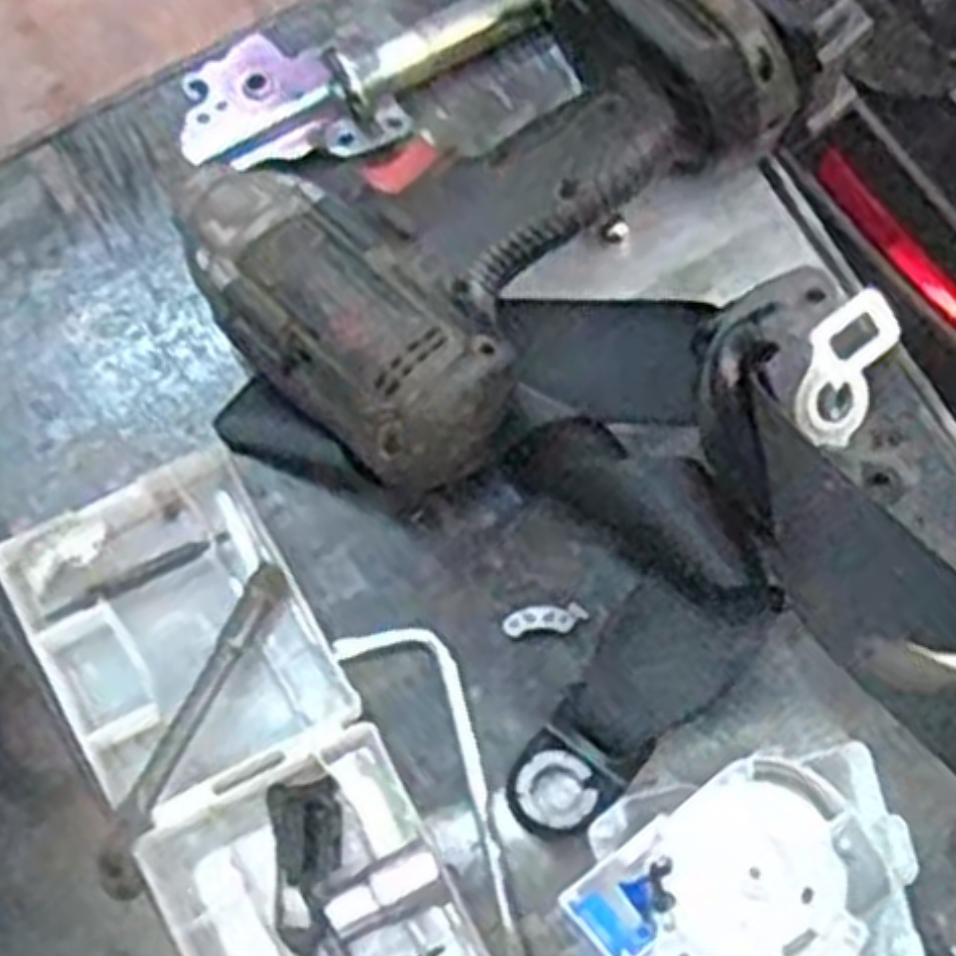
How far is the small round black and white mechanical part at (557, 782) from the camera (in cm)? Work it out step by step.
Opposite edges: (600, 749), (522, 827)
Physical size ~ 3.8 cm
Size in pixels = sqrt((600 - 522)**2 + (827 - 749)**2) = 110 px
Focal length ~ 1410 px
Depth = focal length * physical size / size in pixels = 1410 * 3.8 / 110 = 48.7 cm
